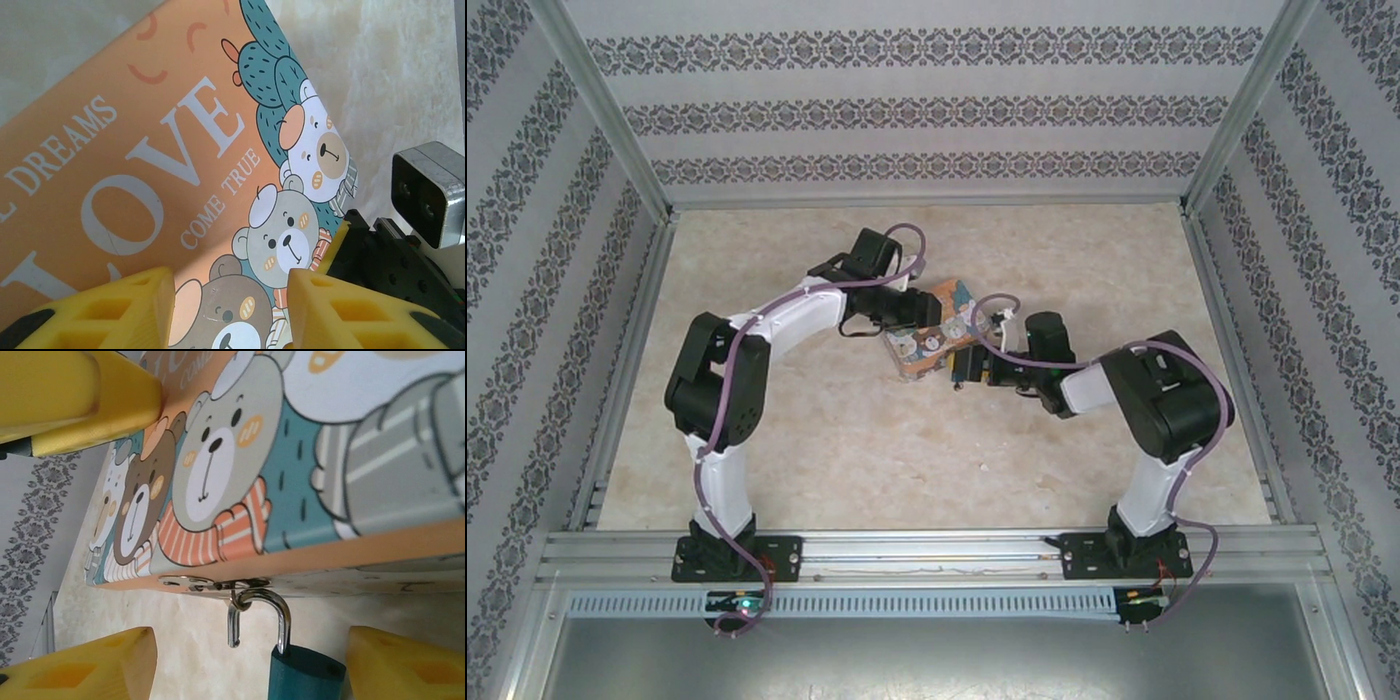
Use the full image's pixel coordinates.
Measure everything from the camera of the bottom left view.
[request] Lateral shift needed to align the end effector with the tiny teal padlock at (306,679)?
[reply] right 1.7 centimeters
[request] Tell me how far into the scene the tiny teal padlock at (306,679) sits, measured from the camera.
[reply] around 9.5 centimeters
